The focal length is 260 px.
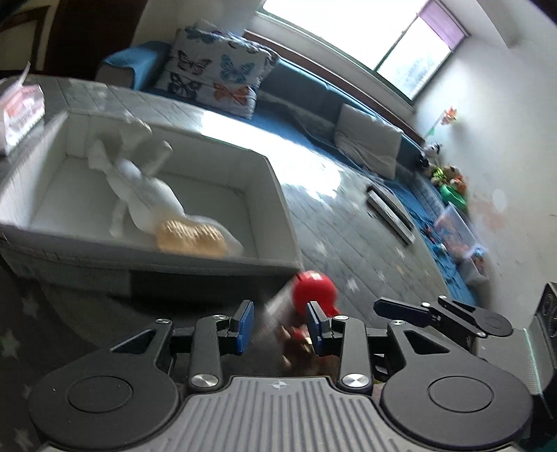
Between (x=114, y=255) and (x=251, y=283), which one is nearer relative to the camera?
(x=114, y=255)

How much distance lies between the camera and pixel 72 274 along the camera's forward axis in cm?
14.7

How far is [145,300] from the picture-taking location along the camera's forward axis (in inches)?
8.22

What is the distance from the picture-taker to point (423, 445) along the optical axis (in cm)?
3.7

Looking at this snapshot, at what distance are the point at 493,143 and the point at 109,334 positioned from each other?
2.635 metres

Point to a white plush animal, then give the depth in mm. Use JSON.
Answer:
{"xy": [150, 188], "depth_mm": 230}

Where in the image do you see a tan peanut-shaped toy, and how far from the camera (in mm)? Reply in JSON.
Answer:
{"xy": [191, 236], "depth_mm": 224}

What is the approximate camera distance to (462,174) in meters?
1.870

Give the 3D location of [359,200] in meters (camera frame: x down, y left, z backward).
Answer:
(-0.104, -0.181, -0.575)

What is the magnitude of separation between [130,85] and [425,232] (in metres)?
1.965

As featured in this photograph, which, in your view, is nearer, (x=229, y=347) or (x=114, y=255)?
(x=229, y=347)

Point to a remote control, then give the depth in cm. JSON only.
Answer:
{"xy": [390, 212], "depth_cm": 59.5}

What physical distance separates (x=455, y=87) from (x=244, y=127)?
2797 millimetres

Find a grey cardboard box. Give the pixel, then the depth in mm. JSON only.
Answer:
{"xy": [139, 268], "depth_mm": 159}

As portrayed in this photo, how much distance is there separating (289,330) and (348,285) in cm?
13.9

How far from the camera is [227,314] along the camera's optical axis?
0.251m

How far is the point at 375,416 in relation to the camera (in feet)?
0.159

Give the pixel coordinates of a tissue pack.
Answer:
(21, 111)

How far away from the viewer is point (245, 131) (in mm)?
520

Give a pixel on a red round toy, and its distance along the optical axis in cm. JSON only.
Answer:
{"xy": [315, 292], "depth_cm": 26.2}

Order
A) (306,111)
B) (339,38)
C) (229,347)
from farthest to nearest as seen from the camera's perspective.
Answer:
(339,38) → (306,111) → (229,347)

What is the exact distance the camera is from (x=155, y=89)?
1.103 metres

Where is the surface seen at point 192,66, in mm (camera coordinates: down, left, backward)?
(-1028, 506, -1170)
